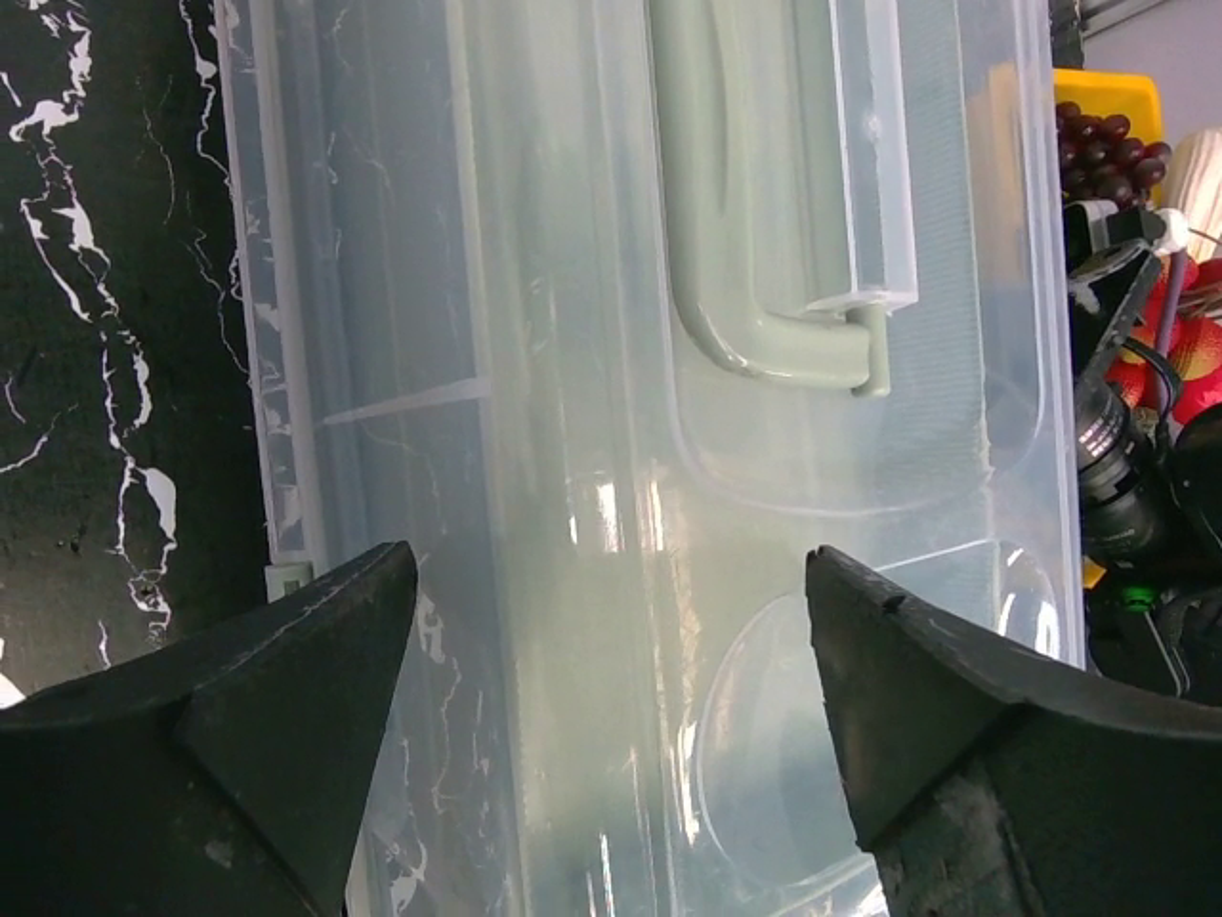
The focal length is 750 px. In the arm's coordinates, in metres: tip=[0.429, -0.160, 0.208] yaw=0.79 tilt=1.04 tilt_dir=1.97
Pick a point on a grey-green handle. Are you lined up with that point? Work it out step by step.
Grey-green handle: at (764, 335)
Going straight down, the gripper lands at: (604, 561)
Offset right in the picture: about 0.028 m
Offset up in the picture: about 0.047 m
Picture right, in the arm's axes = (cos(yaw), sin(yaw)) = (cos(0.79), sin(0.79)) = (0.704, 0.710)
Picture up, in the arm's axes = (-sin(yaw), cos(yaw)) = (-0.710, 0.704)
Move = offset right * picture right + offset up * picture up = 0.028 * (0.704, 0.710) + 0.047 * (-0.710, 0.704) = (-0.014, 0.053) m
New position = tip + move = (0.429, -0.160) + (-0.014, 0.053) = (0.415, -0.107) m
Distance to move = sqrt((-0.014)^2 + 0.053^2) = 0.055 m
Lined up (within 0.02 m)? 0.055 >= 0.02, so no
